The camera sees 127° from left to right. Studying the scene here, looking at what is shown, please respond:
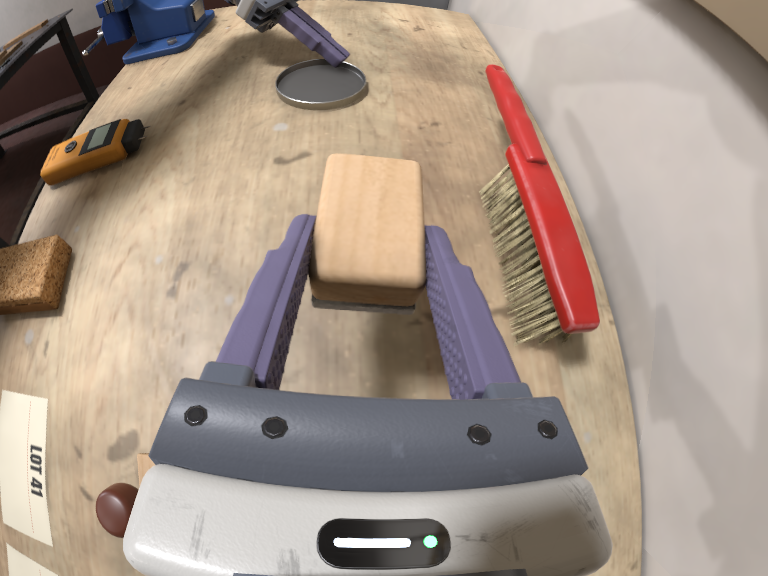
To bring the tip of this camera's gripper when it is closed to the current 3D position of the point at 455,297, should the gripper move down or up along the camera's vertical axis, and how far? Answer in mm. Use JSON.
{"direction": "down", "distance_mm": 29}

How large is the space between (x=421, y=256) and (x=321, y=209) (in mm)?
49

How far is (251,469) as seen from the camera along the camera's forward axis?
1.87 inches

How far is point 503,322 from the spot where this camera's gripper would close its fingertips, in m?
0.142

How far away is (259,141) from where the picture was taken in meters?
0.307

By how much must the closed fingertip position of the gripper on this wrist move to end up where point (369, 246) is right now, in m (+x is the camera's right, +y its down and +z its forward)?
(0.001, 0.008, -0.022)

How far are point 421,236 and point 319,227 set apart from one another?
0.045 meters

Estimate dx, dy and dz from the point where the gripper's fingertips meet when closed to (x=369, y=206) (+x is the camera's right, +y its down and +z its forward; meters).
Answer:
(0.001, -0.011, -0.013)

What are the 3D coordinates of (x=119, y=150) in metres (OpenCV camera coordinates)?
(-0.276, -0.143, 0.267)

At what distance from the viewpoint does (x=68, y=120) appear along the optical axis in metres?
1.506

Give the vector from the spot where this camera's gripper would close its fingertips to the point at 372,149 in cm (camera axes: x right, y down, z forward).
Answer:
(-0.4, -10.8, 14.9)

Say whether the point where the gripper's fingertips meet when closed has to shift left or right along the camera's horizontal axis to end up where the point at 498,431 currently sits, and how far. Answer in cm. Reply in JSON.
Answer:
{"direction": "right", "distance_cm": 2.9}

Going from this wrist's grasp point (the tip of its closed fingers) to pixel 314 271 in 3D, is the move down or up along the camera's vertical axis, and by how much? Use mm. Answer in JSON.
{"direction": "down", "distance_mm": 19}

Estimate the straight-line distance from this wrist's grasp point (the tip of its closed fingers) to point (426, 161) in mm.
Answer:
184

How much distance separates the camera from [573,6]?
0.843 ft

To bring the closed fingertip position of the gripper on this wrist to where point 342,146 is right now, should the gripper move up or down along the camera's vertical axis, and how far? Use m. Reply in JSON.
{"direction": "up", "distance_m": 0.111}

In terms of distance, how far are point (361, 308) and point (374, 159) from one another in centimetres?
7.5

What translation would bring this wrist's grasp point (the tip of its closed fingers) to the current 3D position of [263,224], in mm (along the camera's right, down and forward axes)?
(-90, -26, 100)

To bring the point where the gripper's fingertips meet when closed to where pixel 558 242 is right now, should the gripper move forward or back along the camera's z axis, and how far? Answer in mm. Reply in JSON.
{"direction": "forward", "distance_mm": 51}

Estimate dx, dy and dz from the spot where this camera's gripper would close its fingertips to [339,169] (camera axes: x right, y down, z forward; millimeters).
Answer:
(-14, -32, -4)
